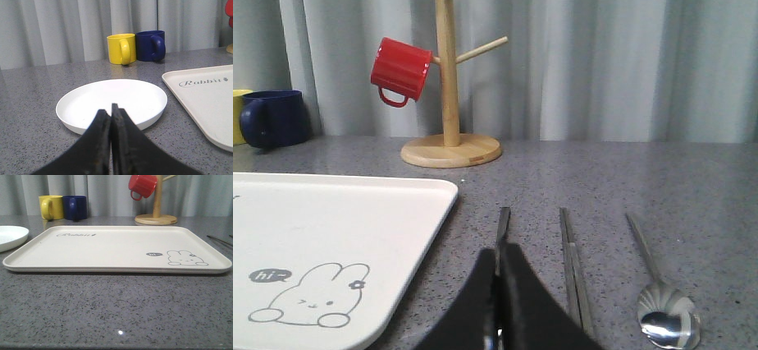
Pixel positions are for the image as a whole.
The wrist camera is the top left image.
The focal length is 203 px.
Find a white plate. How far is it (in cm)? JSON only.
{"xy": [114, 98], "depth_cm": 39.7}
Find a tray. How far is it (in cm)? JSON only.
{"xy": [213, 98], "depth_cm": 34.7}
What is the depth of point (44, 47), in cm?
68.9
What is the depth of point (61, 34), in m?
0.691
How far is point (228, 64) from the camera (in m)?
0.510
